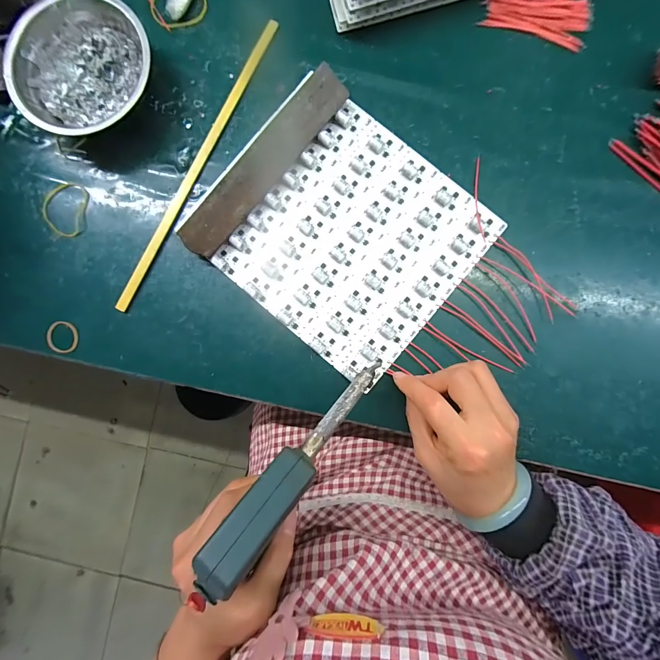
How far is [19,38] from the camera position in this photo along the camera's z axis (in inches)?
11.40

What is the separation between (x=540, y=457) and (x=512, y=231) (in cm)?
20.5

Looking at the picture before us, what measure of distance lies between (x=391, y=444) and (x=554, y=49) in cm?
42.3

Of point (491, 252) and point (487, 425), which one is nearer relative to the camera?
point (487, 425)

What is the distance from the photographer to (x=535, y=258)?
0.985ft

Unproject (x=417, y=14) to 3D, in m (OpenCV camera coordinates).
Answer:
(0.085, -0.306, 0.315)

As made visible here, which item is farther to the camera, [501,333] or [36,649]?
[36,649]

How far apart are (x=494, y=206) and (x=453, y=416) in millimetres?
202

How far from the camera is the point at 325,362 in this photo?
0.30 m

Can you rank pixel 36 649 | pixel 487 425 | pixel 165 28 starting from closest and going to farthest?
1. pixel 487 425
2. pixel 165 28
3. pixel 36 649

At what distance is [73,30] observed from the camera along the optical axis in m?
0.30

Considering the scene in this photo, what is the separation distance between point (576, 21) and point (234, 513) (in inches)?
19.98

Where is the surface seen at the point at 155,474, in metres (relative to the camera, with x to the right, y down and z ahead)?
(-0.547, 0.453, 1.017)

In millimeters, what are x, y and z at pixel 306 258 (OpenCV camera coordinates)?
(-23, -67, 306)

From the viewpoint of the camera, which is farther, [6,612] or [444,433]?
[6,612]

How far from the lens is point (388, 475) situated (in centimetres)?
33.0

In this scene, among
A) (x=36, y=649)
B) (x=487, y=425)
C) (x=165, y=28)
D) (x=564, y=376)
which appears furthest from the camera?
(x=36, y=649)

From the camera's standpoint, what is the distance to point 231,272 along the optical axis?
12.11 inches

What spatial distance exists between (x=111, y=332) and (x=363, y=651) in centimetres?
31.4

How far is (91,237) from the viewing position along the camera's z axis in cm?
31.6

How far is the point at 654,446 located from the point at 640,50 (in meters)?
0.36

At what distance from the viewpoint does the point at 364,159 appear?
309 mm

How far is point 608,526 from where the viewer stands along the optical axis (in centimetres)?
24.3
